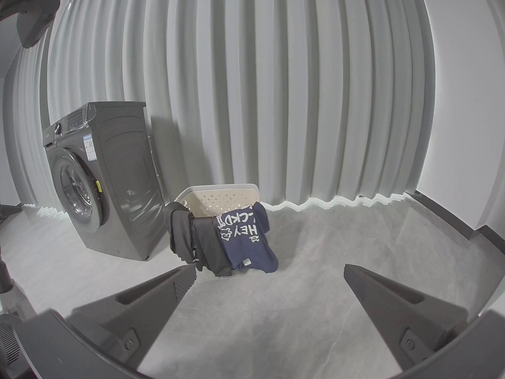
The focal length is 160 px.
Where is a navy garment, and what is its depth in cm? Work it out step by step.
Location: (242, 227)
Opposite edges: (223, 247), (265, 237)
Size in the image = sqrt((265 - 223)**2 + (247 - 237)**2) = 43 px
Real size ~ 16.6 cm
Distance = focal length * real size / size in the image = 160 * 16.6 / 43 = 61.8 cm
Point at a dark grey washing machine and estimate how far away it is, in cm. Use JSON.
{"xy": [121, 198], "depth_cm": 59.7}
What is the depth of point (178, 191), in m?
1.152
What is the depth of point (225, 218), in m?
0.571
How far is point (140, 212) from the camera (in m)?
0.727
